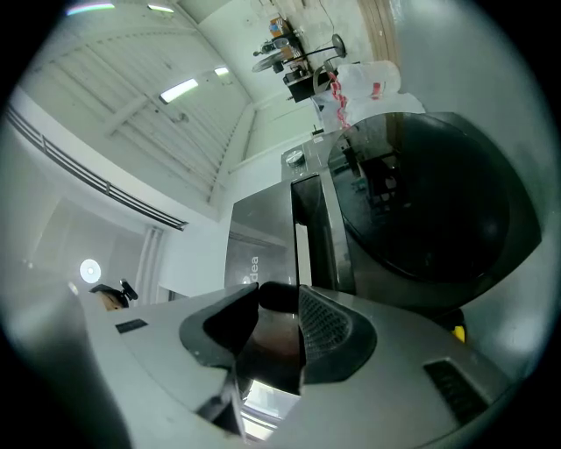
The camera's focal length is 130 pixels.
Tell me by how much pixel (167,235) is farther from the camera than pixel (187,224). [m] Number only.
0.41
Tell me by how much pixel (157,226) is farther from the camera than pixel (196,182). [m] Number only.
0.72
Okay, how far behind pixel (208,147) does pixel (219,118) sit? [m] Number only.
0.42
